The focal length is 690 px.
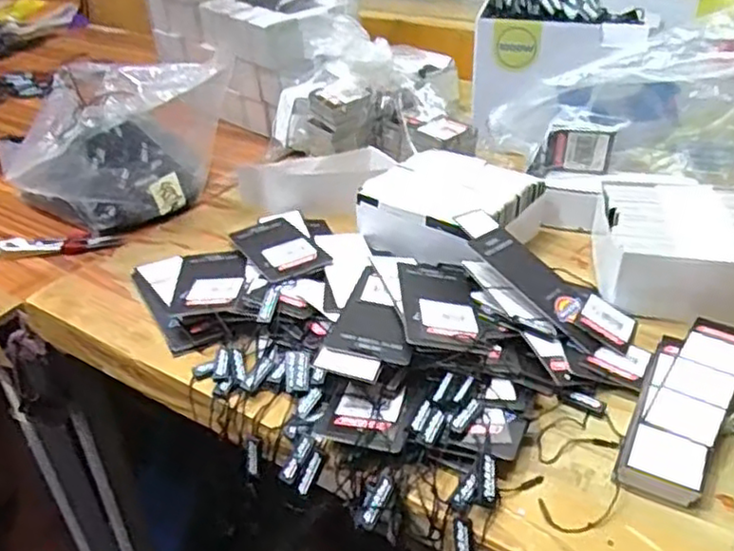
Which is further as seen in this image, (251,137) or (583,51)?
(251,137)

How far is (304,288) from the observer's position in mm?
475

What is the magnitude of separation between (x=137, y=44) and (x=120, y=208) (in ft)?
2.640

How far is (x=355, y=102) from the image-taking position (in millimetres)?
634

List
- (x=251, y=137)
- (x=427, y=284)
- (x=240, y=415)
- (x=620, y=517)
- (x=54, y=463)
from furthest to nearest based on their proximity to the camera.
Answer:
(x=251, y=137), (x=54, y=463), (x=427, y=284), (x=240, y=415), (x=620, y=517)

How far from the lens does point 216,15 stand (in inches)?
28.52

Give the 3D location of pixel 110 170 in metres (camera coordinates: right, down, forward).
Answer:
(-0.227, -0.093, 0.617)

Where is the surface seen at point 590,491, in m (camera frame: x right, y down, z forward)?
(0.115, 0.111, 0.352)

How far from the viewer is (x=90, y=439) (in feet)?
1.927

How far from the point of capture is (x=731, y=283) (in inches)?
17.52

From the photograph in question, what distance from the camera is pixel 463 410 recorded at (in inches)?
14.83

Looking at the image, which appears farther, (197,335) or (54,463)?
(54,463)

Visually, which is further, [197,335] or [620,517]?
[197,335]

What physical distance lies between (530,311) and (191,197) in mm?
343

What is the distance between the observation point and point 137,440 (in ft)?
2.603

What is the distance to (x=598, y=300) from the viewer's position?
46.9cm

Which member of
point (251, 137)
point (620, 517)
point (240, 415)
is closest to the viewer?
point (620, 517)

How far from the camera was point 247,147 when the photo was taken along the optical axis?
30.66 inches

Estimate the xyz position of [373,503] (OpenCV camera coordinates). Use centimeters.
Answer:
(0.3, 11.8, 35.5)

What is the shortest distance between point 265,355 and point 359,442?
0.337 feet

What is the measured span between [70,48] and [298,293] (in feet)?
3.273

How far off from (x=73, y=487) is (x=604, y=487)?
0.475 metres

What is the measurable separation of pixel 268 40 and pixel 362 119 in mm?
138
